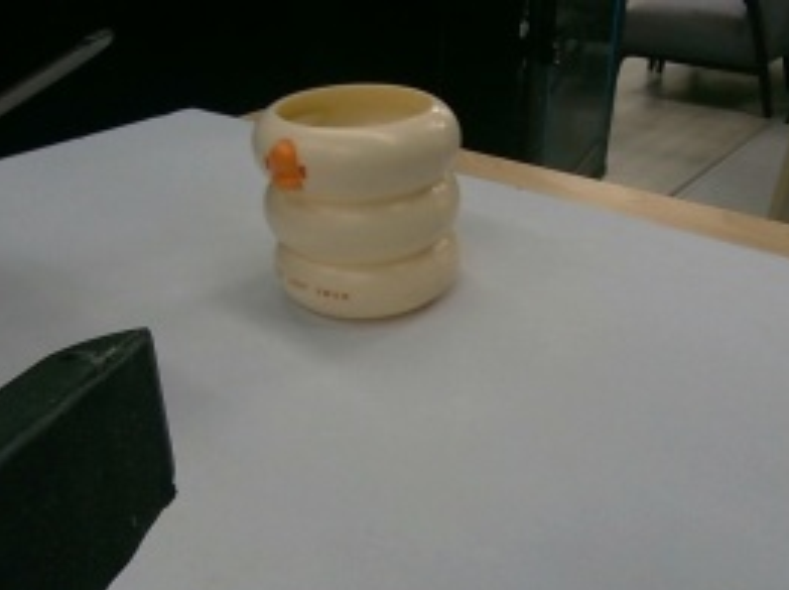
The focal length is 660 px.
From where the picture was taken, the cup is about 302 mm away.
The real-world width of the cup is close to 97 mm.
